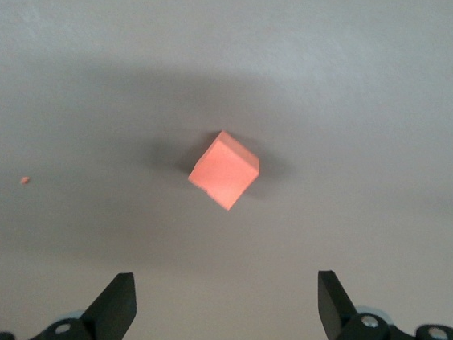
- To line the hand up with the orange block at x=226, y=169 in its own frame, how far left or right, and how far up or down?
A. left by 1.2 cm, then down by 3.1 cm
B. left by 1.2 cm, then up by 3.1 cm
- B
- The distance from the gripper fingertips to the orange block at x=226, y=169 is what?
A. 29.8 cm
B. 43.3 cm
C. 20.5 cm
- C
